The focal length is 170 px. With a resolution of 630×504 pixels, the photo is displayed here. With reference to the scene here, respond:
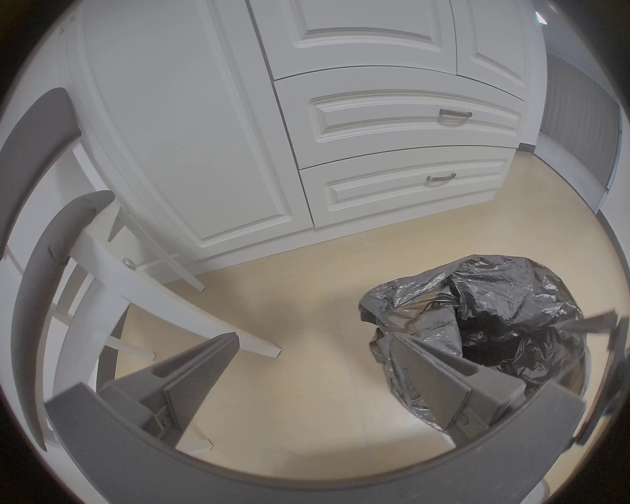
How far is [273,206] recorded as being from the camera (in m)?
0.41

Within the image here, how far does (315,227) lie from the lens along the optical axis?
48.7 centimetres

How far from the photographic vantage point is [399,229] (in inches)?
20.70

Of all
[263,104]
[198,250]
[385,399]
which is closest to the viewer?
[263,104]

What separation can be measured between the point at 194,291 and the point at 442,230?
35.54 inches

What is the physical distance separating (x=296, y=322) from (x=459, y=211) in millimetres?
693

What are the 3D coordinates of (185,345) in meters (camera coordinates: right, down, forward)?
(-0.412, 0.297, 0.415)

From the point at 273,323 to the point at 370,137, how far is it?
1.651ft

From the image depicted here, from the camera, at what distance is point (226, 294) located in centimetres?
50.8

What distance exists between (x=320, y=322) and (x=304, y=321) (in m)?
0.04

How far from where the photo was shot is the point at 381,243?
0.51 metres

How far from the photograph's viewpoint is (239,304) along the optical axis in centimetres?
47.6

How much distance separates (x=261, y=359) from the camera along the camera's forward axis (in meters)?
0.37

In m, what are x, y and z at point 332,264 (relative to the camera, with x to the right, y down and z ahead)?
(0.052, 0.037, 0.500)

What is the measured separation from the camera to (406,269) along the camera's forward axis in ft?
1.44

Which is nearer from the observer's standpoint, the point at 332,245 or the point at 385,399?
the point at 385,399

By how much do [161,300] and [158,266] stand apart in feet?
1.82

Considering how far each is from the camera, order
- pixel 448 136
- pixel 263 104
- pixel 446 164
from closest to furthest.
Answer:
pixel 263 104, pixel 448 136, pixel 446 164

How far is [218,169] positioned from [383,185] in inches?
15.57

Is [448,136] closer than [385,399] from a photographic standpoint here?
No

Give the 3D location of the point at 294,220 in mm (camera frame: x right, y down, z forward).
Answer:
(-56, -86, 457)

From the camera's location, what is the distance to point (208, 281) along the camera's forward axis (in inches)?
21.80

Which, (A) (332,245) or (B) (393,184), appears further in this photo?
(A) (332,245)
